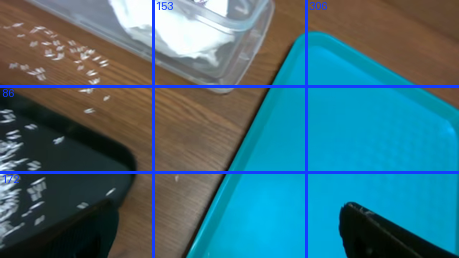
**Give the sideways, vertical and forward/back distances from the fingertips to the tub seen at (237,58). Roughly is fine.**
1 cm to the right, 2 cm up, 23 cm forward

